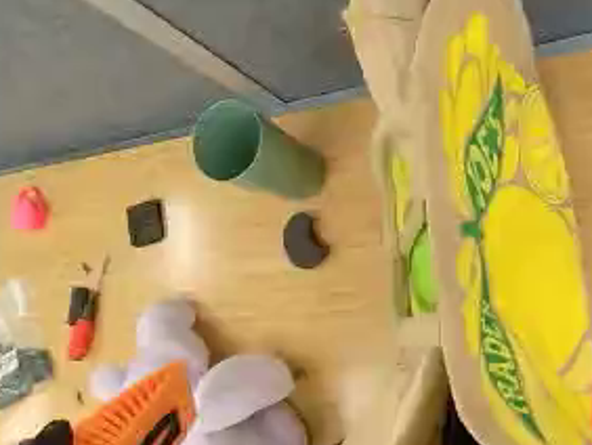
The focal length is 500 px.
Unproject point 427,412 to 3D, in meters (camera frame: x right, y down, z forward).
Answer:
(0.090, 0.132, 0.327)

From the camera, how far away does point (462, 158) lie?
1.238ft

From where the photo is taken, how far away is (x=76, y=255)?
3.008 ft

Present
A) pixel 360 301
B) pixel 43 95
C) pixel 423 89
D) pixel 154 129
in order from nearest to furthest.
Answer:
pixel 423 89 → pixel 360 301 → pixel 43 95 → pixel 154 129

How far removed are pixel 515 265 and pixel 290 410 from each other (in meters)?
0.380

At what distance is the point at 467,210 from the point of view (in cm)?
35.1

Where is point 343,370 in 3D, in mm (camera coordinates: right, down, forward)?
(63, 197, 652)

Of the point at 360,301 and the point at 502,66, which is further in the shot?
the point at 360,301

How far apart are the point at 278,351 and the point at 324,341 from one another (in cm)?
7.3

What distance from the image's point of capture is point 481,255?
0.364m

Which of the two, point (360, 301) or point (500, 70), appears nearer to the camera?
point (500, 70)

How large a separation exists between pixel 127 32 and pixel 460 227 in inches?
18.29

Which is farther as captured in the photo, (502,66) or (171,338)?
(171,338)

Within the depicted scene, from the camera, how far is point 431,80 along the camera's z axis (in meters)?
0.335

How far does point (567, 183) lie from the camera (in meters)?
0.495

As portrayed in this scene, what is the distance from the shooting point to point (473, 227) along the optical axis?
0.354 meters

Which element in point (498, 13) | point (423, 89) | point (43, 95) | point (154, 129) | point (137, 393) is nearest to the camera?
point (137, 393)

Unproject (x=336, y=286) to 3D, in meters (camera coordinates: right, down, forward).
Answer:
(0.056, 0.087, 0.674)

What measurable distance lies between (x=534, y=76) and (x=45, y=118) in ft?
2.362

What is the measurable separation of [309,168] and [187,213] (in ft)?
0.803

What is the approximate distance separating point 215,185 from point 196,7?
283 millimetres

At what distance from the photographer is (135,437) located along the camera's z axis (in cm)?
14.7

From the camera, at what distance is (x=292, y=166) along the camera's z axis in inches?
24.49
